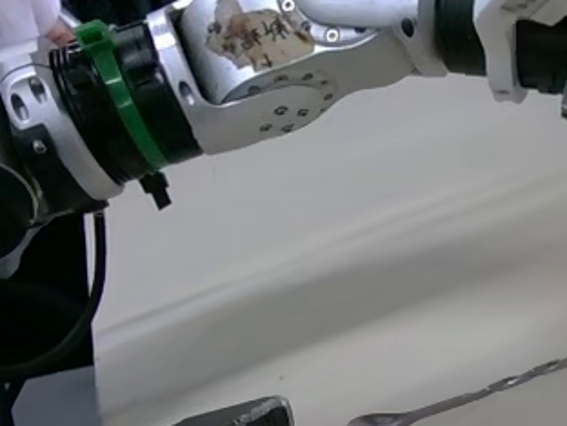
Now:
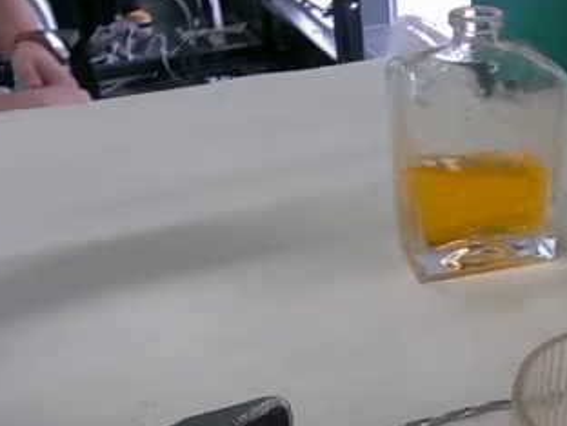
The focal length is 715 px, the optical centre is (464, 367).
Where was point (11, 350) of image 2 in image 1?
[150, 344]
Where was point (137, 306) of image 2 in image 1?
[256, 291]
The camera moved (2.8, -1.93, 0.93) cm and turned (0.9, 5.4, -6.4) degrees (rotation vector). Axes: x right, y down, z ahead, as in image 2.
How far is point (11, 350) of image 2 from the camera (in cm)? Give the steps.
Same point in image 1: (150, 344)
Lens distortion: too large to triangulate
Depth ~ 37.1 cm
